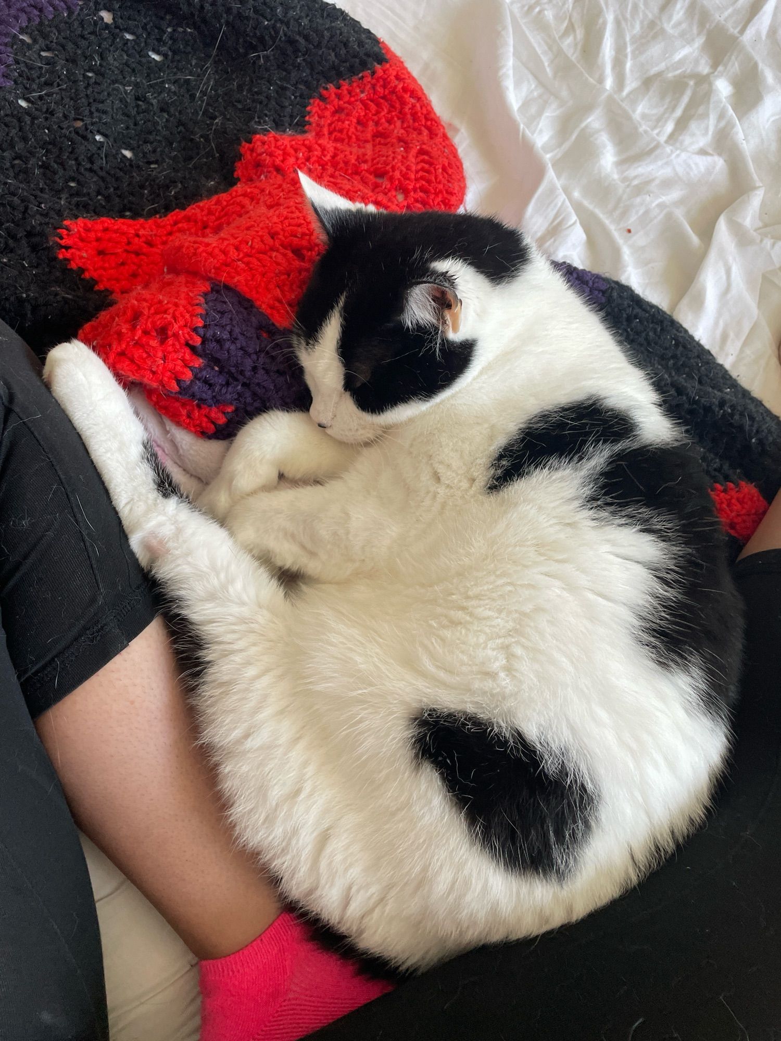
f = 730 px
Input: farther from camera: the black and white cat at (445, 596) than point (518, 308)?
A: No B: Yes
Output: A
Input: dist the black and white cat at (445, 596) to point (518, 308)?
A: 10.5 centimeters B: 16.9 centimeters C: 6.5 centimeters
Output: B
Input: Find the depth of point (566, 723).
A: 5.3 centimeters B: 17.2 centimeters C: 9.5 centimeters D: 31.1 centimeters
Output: D
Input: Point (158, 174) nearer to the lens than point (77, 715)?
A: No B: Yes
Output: A
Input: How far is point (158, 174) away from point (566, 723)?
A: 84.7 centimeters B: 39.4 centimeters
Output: B
